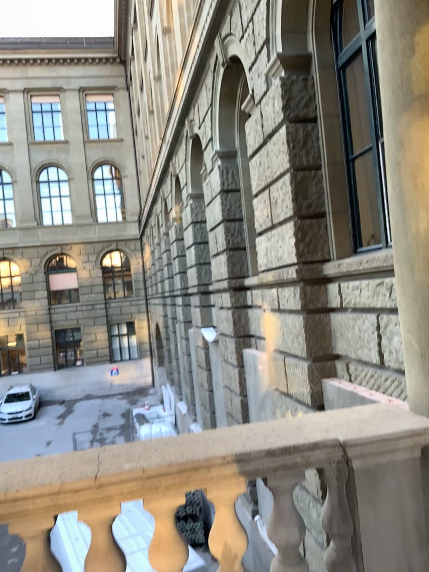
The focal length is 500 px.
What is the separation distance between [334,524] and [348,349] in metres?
2.82

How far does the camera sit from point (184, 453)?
177 cm

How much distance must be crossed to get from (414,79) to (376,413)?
1.33 meters

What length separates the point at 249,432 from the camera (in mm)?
1892

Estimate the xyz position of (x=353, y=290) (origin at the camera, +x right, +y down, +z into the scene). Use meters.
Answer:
(1.24, 0.04, 4.51)

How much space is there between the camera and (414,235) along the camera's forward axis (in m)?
2.00

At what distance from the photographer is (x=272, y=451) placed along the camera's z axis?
1801 millimetres

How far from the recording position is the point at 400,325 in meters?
2.11

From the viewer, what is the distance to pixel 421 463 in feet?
6.67

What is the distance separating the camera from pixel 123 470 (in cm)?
172

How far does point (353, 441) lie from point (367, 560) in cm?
46

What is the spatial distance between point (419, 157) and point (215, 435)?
4.34ft

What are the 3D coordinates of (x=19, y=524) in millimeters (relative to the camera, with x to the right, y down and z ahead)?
(-660, 806, 1710)

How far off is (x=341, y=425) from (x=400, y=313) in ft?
1.78

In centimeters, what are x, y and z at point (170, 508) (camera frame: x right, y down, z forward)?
(-16, 80, 182)

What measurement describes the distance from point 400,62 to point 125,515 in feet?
6.67

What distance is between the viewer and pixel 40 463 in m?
1.76

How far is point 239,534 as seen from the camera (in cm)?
186
